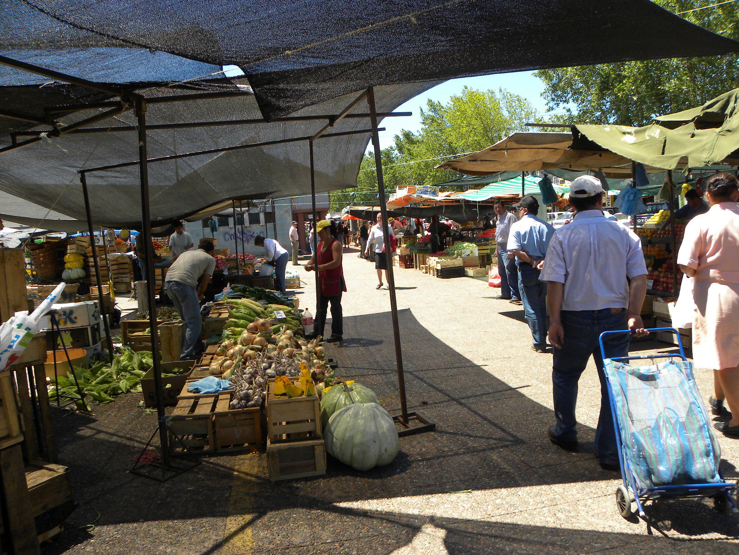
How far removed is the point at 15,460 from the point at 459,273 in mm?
15058

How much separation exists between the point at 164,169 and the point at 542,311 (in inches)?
252

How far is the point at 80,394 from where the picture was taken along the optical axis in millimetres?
6023

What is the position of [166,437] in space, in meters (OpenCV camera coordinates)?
(-1.68, 1.32, 4.30)

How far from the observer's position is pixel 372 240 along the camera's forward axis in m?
17.0

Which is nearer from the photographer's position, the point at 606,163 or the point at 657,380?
the point at 657,380

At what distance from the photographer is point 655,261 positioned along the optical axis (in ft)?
27.0

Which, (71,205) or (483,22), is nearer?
(483,22)

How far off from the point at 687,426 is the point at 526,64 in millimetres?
2880

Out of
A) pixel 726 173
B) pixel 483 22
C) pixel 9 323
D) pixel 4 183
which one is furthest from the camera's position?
pixel 4 183

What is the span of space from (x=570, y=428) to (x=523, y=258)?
3.72m

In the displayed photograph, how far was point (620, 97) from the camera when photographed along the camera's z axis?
22.4 meters

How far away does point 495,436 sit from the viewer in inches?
181

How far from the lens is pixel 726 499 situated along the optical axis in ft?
10.2

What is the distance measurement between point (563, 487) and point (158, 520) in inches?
110

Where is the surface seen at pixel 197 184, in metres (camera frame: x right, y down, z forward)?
(-3.28, -1.77, 9.94)

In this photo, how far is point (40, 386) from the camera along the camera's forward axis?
3.96 m

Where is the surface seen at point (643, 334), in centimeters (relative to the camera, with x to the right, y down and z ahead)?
(189, 39, 358)

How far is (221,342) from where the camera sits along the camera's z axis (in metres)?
7.31

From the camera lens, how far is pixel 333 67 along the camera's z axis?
3.98m

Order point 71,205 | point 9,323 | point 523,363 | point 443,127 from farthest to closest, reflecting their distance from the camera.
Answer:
1. point 443,127
2. point 71,205
3. point 523,363
4. point 9,323

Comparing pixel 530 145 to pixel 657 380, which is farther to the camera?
pixel 530 145

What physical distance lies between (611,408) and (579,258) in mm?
1070
